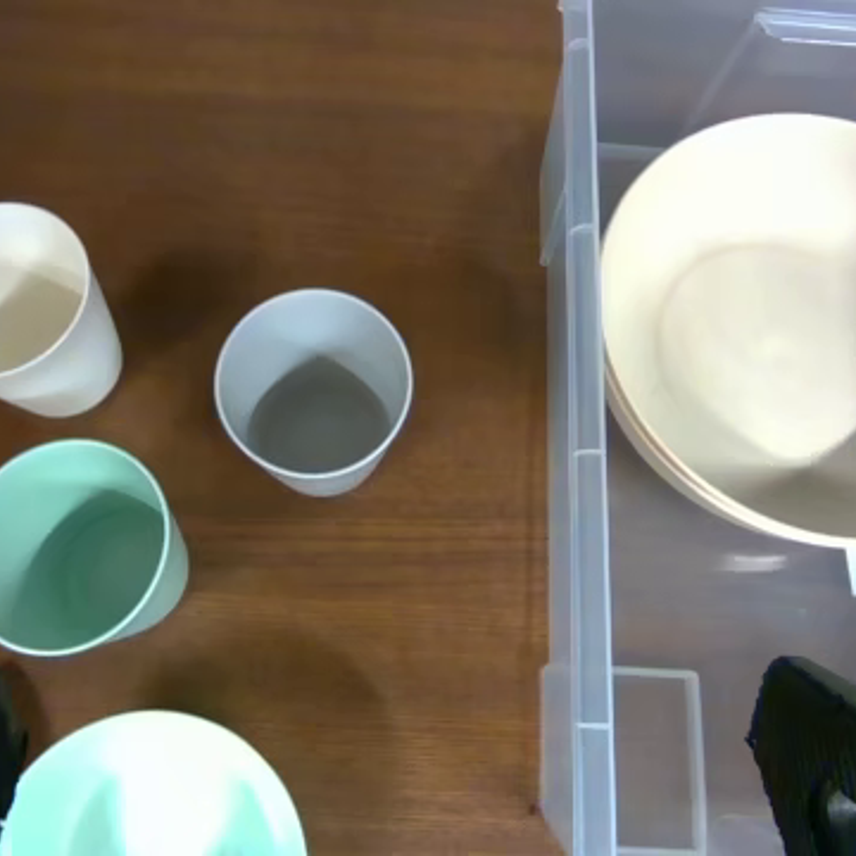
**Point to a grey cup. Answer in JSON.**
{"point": [312, 388]}

